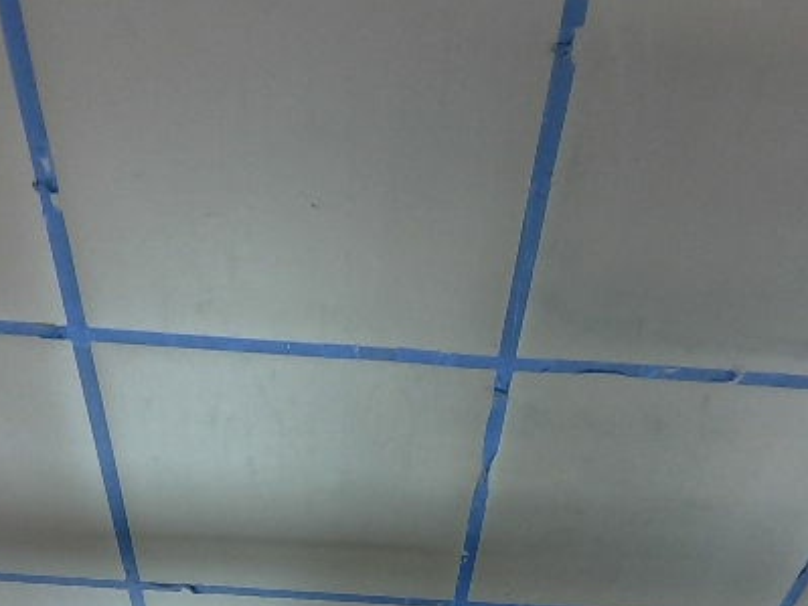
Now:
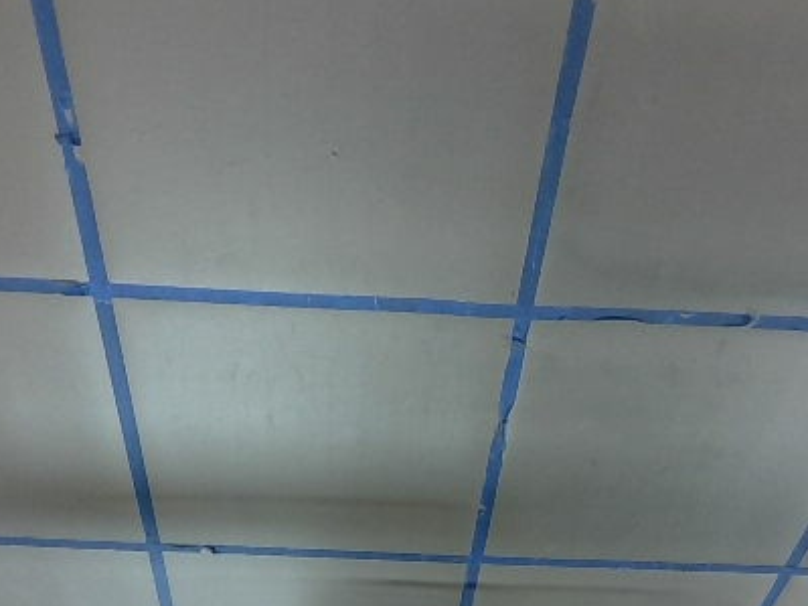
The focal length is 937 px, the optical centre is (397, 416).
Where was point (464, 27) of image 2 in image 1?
[444, 84]
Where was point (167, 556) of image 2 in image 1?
[147, 594]
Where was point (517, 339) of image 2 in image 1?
[499, 390]
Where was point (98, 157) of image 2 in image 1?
[75, 205]
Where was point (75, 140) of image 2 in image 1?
[53, 188]
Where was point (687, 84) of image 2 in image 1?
[670, 144]
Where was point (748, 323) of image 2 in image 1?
[732, 379]
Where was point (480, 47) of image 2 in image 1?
[460, 104]
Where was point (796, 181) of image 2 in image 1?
[781, 241]
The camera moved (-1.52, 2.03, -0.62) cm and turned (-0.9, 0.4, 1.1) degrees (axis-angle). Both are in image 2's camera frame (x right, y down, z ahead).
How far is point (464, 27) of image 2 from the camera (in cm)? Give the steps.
In image 1: (444, 84)
Lens distortion: small
Corrected for the turn = (444, 84) rotated by (0.9, -0.4, -1.1) degrees = (431, 67)
Shift in y = 67 - 27 = 40 px
Pixels from centre = 67 - 416 = -349 px
Depth = (focal length × move down - pixels from centre × move ahead) / shift = (937 × 2.03 - (-349) × (-0.62)) / 40 = (1902.11 - 216.38) / 40 = 1685.73 / 40 = 42.1 cm
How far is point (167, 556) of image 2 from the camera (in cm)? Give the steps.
In image 1: (147, 594)
Lens distortion: small
Corrected for the turn = (147, 594) rotated by (0.9, -0.4, -1.1) degrees = (144, 584)
Shift in y = 584 - 556 = 28 px
Pixels from centre = 584 - 416 = 168 px
Depth = (focal length × move down - pixels from centre × move ahead) / shift = (937 × 2.03 - 168 × (-0.62)) / 28 = (1902.11 - (-104.16)) / 28 = 2006.27 / 28 = 71.7 cm
